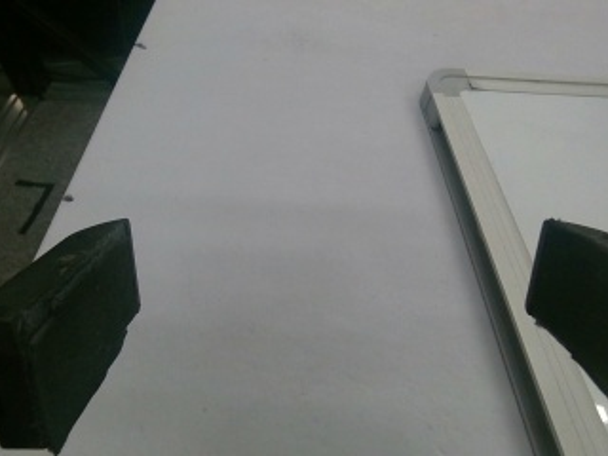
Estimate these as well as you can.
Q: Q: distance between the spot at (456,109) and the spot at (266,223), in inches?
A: 4.9 in
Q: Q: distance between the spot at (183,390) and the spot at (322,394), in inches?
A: 1.8 in
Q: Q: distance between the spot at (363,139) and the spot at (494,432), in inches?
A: 5.6 in
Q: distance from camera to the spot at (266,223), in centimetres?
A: 17.7 cm
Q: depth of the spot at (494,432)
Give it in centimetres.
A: 13.3 cm
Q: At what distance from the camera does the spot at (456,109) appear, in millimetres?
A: 222 mm
